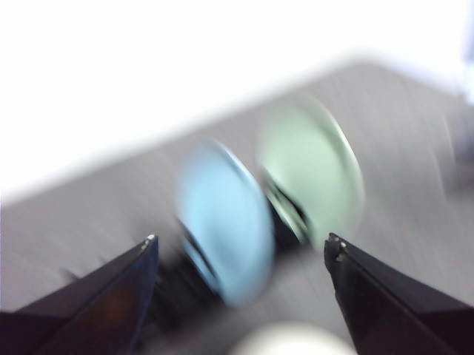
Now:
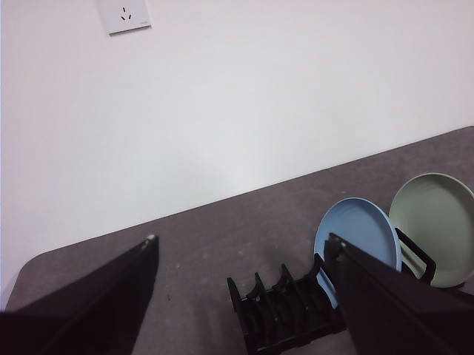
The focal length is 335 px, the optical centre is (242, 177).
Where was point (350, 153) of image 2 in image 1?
[226, 91]
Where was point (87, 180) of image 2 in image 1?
out of view
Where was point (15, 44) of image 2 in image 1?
out of view
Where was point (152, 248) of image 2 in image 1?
on the gripper
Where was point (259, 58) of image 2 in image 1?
out of view
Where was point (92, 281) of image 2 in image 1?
on the gripper
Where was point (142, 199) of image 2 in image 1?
out of view
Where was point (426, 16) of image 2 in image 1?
out of view
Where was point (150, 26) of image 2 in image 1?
out of view
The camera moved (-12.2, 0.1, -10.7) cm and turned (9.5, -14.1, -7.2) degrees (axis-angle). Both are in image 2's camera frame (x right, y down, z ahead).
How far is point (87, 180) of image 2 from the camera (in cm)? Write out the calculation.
In image 1: out of view, so can't triangulate
Depth: about 81.3 cm
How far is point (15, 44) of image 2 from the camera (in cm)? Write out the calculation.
In image 1: out of view, so can't triangulate
Depth: about 67.0 cm
